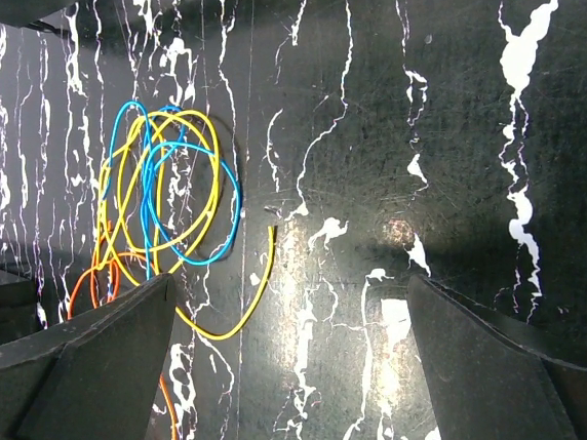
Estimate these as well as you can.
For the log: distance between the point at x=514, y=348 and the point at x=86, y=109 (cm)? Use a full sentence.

As the crow flies, the point at x=514, y=348 to the point at x=86, y=109 is 33 centimeters.

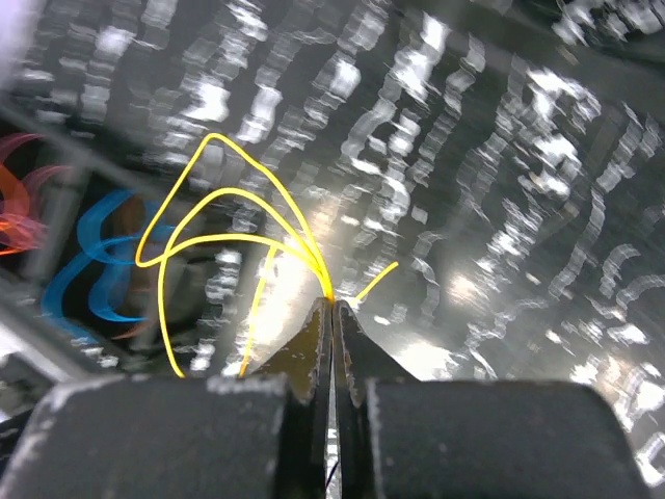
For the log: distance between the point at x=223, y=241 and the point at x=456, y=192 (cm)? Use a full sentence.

As the crow flies, the point at x=223, y=241 to the point at x=456, y=192 is 22 centimeters.

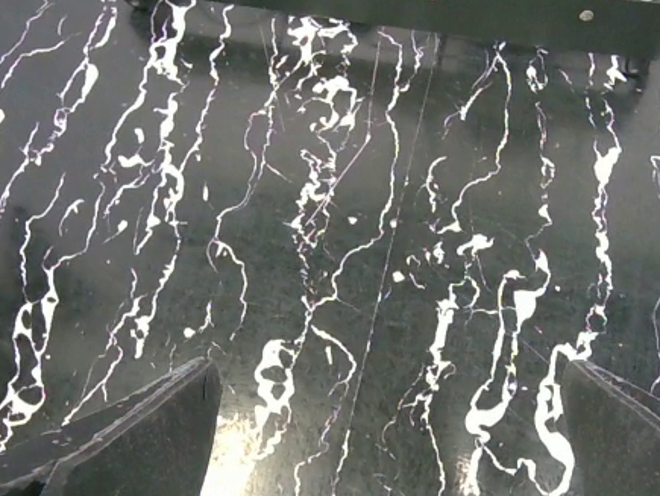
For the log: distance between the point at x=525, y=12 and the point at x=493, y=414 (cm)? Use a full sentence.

As the crow flies, the point at x=525, y=12 to the point at x=493, y=414 is 25 centimeters.

